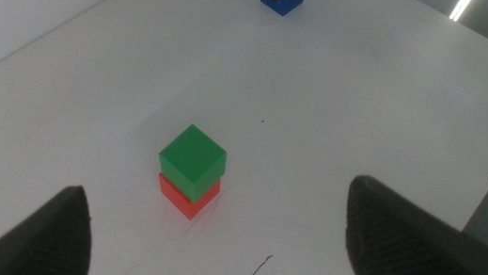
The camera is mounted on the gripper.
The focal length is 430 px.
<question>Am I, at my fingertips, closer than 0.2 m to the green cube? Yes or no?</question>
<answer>no</answer>
